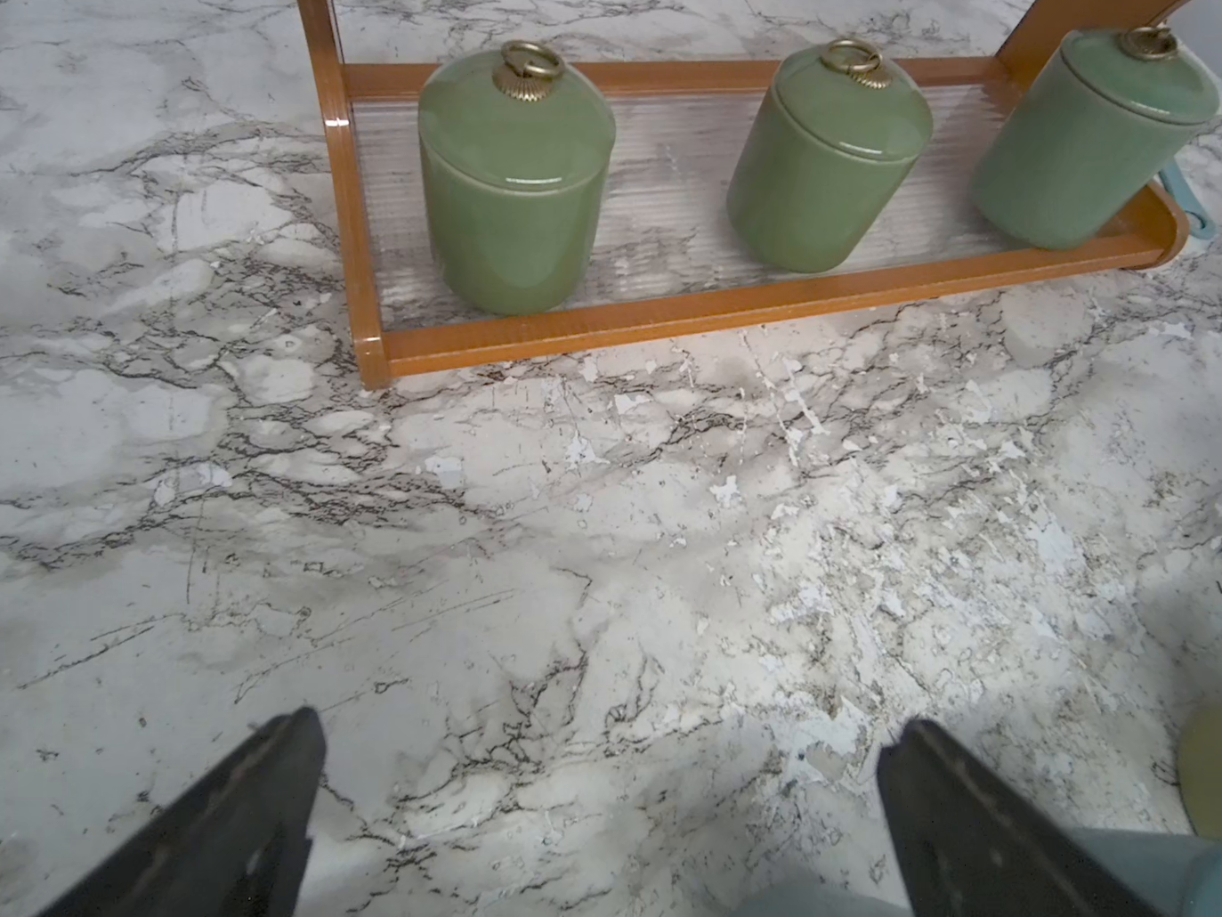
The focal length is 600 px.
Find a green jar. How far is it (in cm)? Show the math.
Location: (513, 121)
Endpoints: (423, 178), (605, 178)
Size in pixels = 605 - 423 = 182 px
True size ≈ 6.8 cm
Depth = focal length * true size / size in pixels = 600 * 6.8 / 182 = 22.4 cm
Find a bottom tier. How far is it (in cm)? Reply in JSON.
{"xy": [674, 273], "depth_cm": 32.4}
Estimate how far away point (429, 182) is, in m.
0.229
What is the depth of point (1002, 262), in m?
0.345
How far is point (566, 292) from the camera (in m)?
0.272
